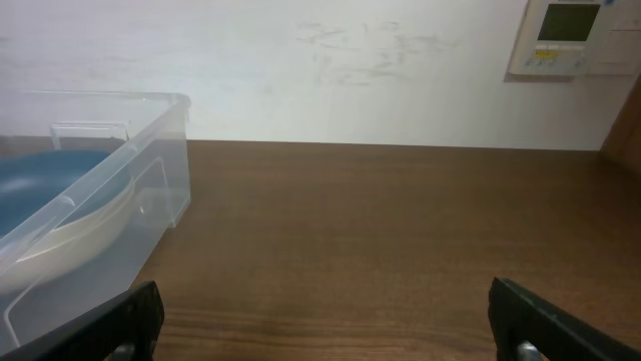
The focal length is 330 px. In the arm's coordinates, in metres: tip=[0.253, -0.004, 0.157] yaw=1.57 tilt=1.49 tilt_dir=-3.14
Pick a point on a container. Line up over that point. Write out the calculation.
Container: pixel (76, 251)
Where the gripper would land: below the image
Error right in the image ≈ -0.167 m
Error up in the image ≈ 0.104 m
Image right, in the arm's axes = (cos(yaw), sin(yaw)) = (cos(1.57), sin(1.57)) = (0.001, 1.000)
Image up, in the arm's axes = (-sin(yaw), cos(yaw)) = (-1.000, 0.001)
Move = error right × image right + error up × image up = -0.167 × (0.001, 1.000) + 0.104 × (-1.000, 0.001) = (-0.104, -0.167) m
Target = tip + move = (0.253, -0.004) + (-0.104, -0.167) = (0.149, -0.171) m
Length of the move = √((-0.104)² + (-0.167)²) = 0.197 m
Lined up before moving (within 0.02 m)? 0.197 ≥ 0.02, so no
